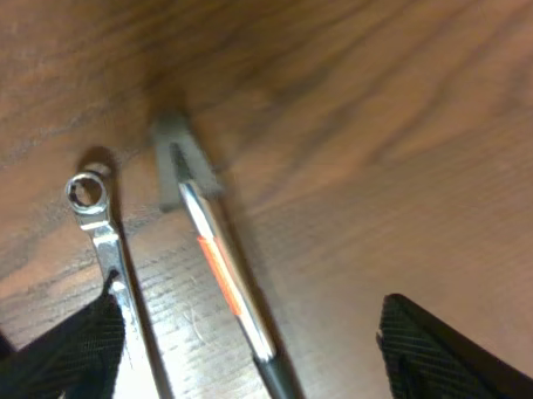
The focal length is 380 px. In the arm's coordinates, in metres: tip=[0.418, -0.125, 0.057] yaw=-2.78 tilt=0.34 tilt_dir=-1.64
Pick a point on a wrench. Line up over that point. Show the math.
Wrench: at (137, 364)
Where the gripper would land: (229, 260)
Error right in the picture ~ -0.038 m
Error up in the picture ~ -0.051 m
Picture right, in the arm's axes = (cos(yaw), sin(yaw)) = (cos(-2.78), sin(-2.78)) = (-0.935, -0.354)
Picture up, in the arm's axes = (-sin(yaw), cos(yaw)) = (0.354, -0.935)
Move = error right * picture right + error up * picture up = -0.038 * (-0.935, -0.354) + (-0.051) * (0.354, -0.935) = (0.017, 0.061) m
Goal = tip + move = (0.418, -0.125) + (0.017, 0.061) = (0.435, -0.064) m
Length of the move = sqrt(0.017**2 + 0.061**2) = 0.063 m
Lined up already (within 0.02 m)? 0.063 >= 0.02, so no
